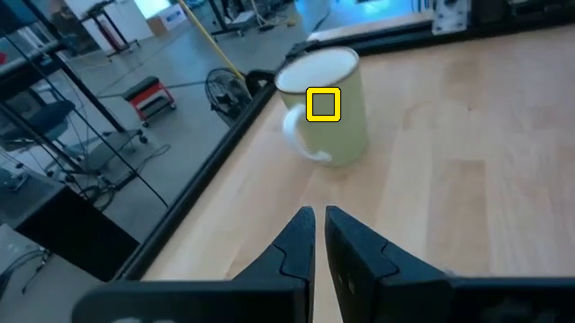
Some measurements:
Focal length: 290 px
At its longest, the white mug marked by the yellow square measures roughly 13.9 cm.
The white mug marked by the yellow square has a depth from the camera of 30.0 cm.
